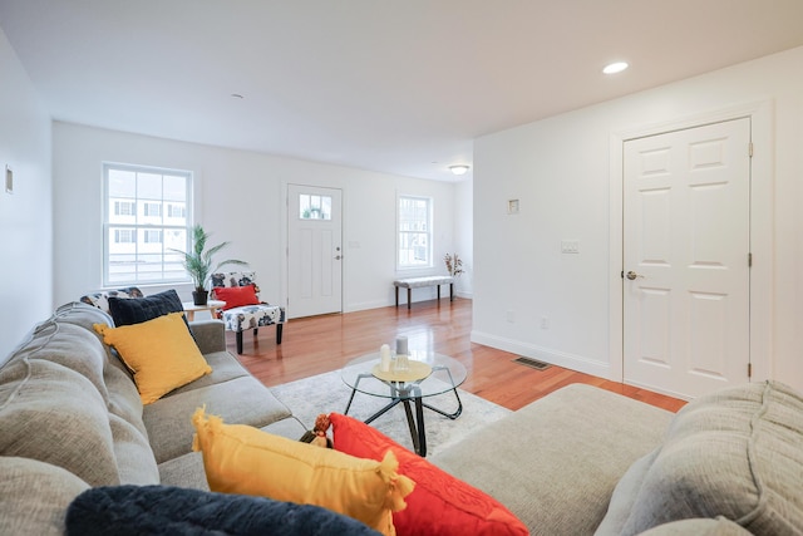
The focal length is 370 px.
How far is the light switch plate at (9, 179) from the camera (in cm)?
230.9
